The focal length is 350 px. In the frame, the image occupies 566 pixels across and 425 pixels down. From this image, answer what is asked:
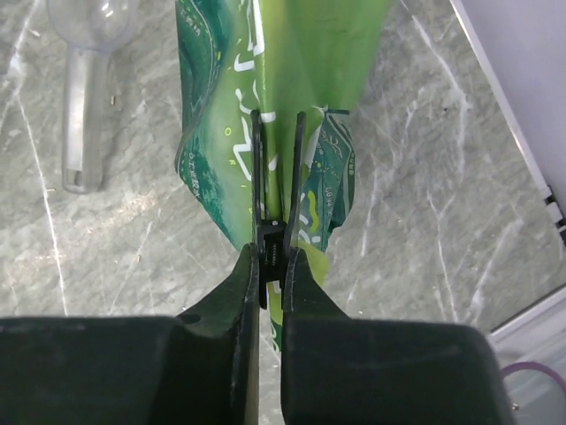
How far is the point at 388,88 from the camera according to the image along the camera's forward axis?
0.32 meters

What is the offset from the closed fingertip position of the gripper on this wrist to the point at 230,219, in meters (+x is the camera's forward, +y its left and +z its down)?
(0.035, 0.026, -0.014)

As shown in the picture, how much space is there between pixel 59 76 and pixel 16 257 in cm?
16.0

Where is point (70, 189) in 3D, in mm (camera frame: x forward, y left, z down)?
(279, 178, -17)

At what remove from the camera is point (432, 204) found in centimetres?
33.7

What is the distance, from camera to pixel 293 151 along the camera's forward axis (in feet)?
0.45

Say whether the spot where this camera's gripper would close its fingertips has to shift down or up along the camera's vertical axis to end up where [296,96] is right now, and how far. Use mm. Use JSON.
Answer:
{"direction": "up", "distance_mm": 64}

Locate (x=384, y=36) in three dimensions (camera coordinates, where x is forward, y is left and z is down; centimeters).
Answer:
(32.0, -8.8, -16.1)

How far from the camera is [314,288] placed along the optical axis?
9.7 cm

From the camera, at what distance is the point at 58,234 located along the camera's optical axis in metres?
0.30

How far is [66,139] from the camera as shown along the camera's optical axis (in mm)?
267

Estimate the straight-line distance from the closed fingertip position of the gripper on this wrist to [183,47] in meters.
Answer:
0.15

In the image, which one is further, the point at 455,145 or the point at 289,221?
the point at 455,145

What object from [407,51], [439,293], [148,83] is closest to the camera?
[148,83]

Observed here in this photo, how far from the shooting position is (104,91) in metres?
0.30

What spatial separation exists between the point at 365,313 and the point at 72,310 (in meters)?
0.27

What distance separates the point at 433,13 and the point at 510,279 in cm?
27.2

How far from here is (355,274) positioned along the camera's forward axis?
33.3cm

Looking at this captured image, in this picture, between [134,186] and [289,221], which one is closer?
[289,221]

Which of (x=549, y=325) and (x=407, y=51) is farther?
(x=549, y=325)

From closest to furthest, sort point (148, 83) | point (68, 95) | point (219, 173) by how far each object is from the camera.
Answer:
point (219, 173), point (68, 95), point (148, 83)

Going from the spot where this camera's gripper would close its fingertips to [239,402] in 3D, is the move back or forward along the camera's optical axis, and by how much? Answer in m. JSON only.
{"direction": "back", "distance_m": 0.084}

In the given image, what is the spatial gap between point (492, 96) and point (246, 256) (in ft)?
1.07

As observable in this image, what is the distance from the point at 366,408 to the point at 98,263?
0.33 metres

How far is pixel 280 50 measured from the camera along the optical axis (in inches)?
4.95

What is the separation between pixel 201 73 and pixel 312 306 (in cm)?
17.0

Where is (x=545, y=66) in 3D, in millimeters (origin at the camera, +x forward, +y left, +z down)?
(317, -236, -133)
